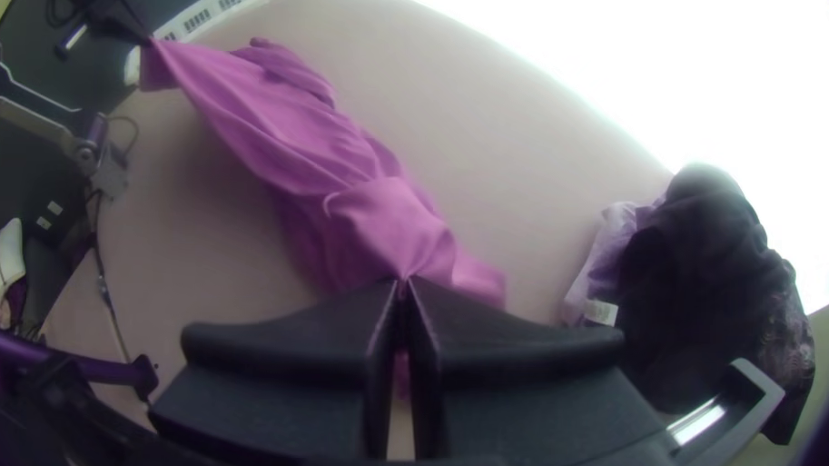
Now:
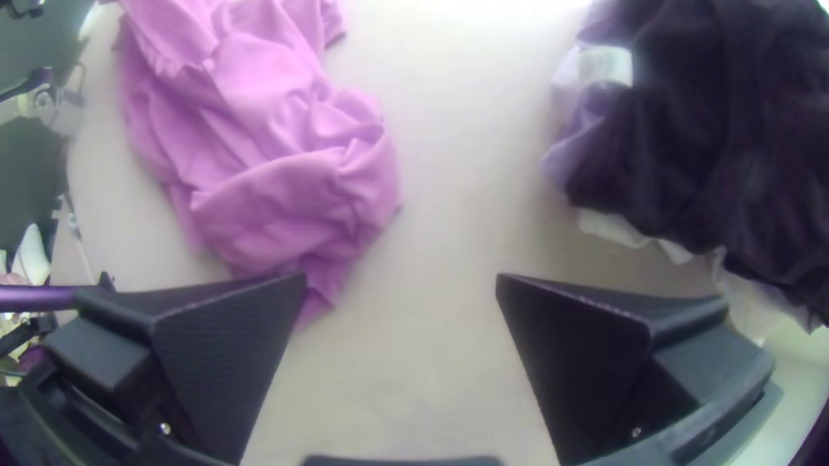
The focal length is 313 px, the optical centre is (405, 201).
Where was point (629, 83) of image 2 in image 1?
[612, 326]
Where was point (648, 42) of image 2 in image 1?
[630, 302]
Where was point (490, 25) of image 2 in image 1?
[529, 244]
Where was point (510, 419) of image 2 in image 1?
out of view
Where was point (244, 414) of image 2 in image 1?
on the gripper
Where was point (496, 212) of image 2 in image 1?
hidden
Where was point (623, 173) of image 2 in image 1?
hidden
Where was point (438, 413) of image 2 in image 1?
out of view
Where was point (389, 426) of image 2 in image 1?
out of view
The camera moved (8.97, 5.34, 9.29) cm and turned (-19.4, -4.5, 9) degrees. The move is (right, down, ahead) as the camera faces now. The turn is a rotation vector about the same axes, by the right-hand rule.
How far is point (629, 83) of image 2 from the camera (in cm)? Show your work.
In image 1: (612, 326)
Lens distortion: too large to triangulate
Depth by eye ≈ 9.8 cm
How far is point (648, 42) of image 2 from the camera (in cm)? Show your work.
In image 1: (630, 302)
Lens distortion: too large to triangulate
Depth by eye ≈ 9.0 cm
